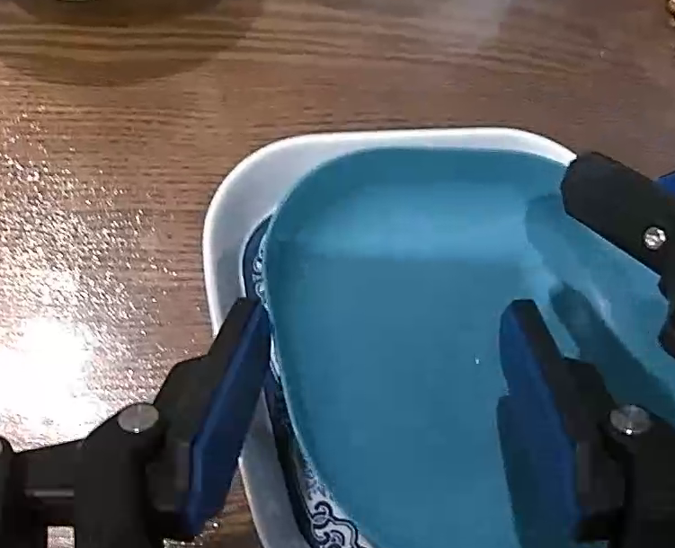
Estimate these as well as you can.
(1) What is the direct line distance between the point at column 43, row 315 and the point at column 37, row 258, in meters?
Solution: It's about 0.020 m.
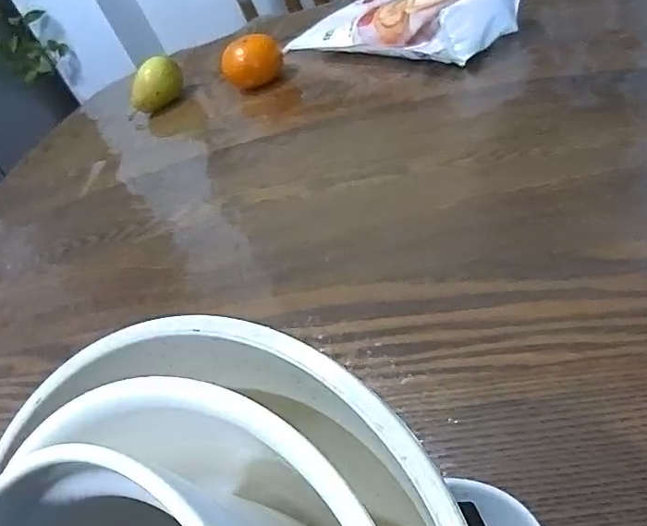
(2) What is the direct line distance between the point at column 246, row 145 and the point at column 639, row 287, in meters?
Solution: It's about 0.325 m.
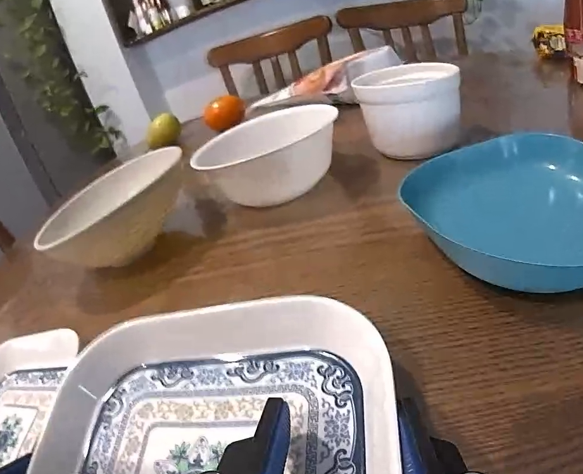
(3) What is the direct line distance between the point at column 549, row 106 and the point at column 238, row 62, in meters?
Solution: It's about 1.146 m.
